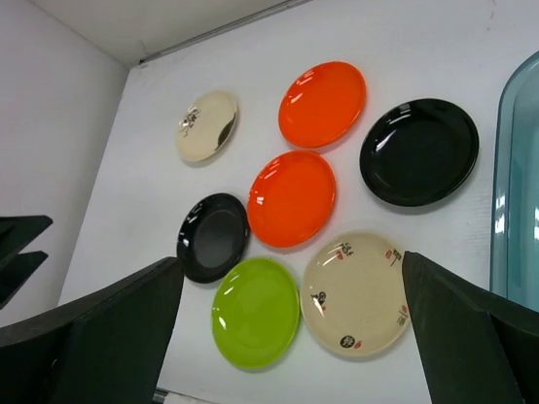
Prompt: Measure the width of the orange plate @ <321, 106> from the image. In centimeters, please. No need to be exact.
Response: 15 cm

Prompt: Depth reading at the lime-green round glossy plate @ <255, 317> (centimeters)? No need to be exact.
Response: 54 cm

